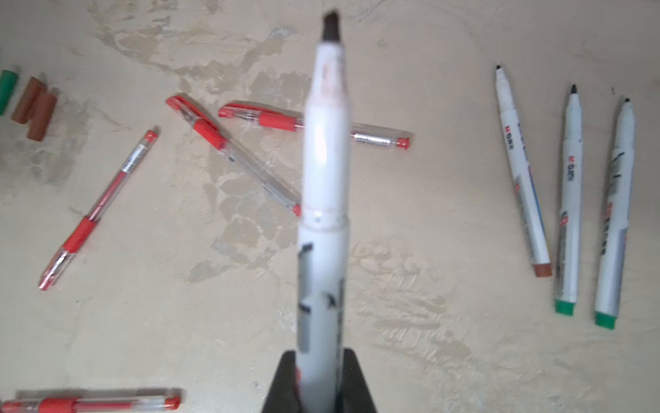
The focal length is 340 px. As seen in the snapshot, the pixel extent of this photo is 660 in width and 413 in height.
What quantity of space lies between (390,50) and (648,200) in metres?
0.19

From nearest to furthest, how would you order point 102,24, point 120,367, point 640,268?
point 640,268, point 120,367, point 102,24

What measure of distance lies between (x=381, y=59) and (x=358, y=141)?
0.211ft

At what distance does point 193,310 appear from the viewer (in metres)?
0.26

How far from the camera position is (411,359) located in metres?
0.23

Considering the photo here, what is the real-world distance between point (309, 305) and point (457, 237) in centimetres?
19.0

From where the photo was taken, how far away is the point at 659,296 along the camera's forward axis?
0.21 metres

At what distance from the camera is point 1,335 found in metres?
0.29

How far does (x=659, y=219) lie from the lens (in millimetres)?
216

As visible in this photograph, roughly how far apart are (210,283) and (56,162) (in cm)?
18.9

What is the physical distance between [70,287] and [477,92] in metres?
0.35

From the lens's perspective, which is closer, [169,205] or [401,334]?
[401,334]

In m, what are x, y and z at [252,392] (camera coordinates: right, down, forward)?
(-0.055, 0.120, 0.245)

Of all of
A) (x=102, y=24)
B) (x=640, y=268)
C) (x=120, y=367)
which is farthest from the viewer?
(x=102, y=24)

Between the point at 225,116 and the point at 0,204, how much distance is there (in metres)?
0.24

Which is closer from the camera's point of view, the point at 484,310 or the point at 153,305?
the point at 484,310

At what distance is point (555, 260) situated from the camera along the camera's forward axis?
223mm

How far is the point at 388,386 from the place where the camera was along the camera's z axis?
231mm

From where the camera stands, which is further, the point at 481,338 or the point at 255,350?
the point at 255,350

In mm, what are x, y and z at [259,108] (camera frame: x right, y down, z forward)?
(-57, -73, 267)

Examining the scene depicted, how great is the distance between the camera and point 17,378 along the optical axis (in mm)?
280

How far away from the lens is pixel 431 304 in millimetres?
232

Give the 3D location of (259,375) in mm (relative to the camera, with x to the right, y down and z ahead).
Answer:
(-50, 109, 246)
